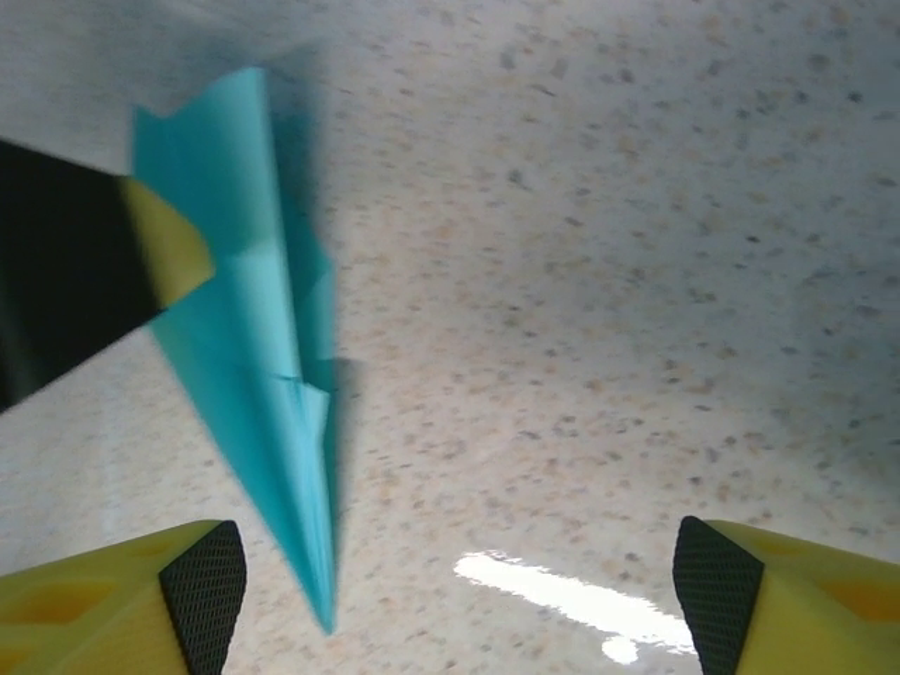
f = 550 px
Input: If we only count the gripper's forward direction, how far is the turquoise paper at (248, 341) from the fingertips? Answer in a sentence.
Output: Moving straight along its axis, the tool tip reaches the level of the turquoise paper at (248, 341) after 4.0 inches.
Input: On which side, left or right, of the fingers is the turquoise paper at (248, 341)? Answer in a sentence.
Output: In this image, the turquoise paper at (248, 341) sits on the gripper's left.
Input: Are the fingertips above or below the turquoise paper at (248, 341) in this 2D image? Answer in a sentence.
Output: The fingertips appear below the turquoise paper at (248, 341) in the 2D image.
